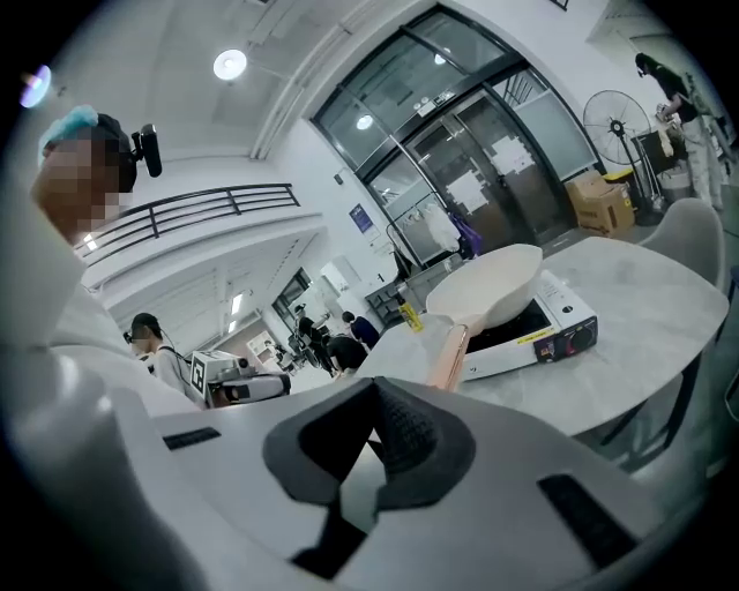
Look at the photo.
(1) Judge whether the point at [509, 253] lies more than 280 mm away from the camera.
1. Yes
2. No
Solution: 1. Yes
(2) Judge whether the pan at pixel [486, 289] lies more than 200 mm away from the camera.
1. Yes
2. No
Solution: 1. Yes
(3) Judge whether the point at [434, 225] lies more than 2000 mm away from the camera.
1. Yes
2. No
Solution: 1. Yes
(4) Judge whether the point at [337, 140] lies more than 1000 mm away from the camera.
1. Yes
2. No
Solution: 1. Yes
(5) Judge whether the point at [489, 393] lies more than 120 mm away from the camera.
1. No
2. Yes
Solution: 2. Yes
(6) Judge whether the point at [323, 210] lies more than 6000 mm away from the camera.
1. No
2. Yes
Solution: 1. No
